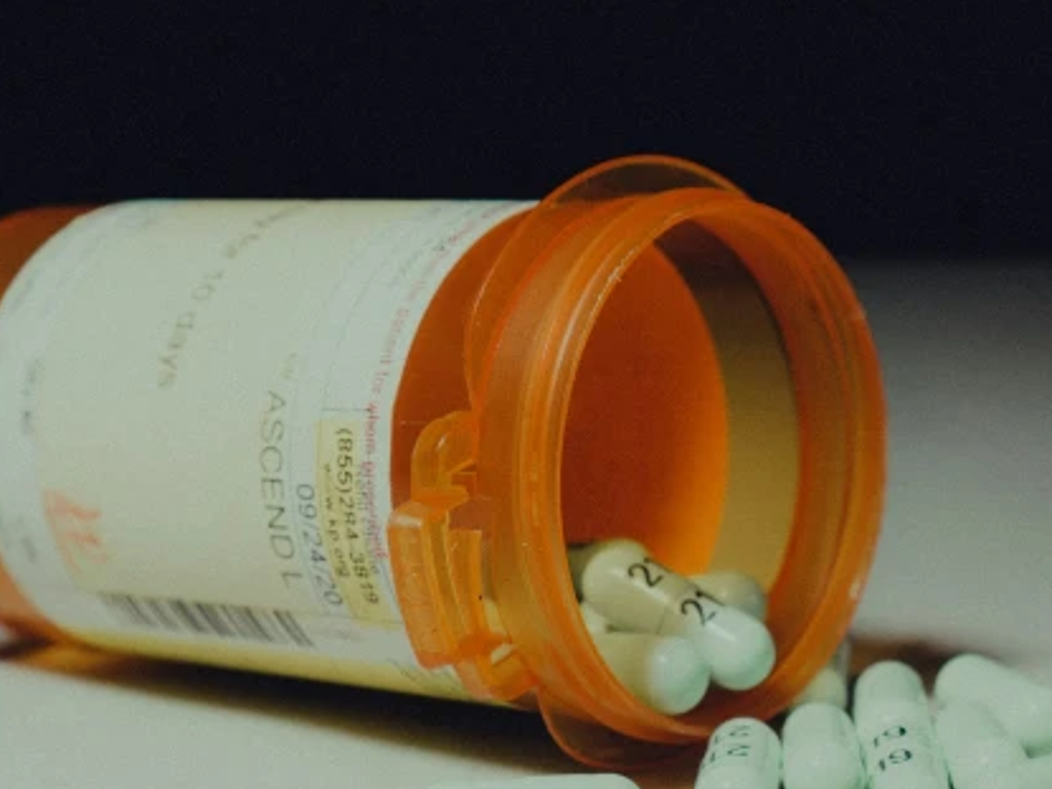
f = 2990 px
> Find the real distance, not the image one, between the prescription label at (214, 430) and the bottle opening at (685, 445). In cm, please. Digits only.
3.8
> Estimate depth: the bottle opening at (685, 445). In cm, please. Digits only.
21.9
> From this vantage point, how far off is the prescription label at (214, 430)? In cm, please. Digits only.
19.5
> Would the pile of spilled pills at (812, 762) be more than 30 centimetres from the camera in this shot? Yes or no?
No
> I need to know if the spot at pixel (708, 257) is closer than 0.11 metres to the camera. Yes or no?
No
